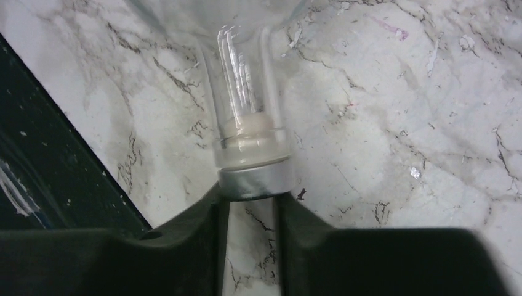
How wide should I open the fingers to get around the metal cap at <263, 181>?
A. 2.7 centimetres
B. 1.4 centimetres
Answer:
B.
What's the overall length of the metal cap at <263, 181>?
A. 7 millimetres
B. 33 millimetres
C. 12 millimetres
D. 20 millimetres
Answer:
B.
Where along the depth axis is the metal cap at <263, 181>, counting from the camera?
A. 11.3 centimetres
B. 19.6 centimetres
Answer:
A.
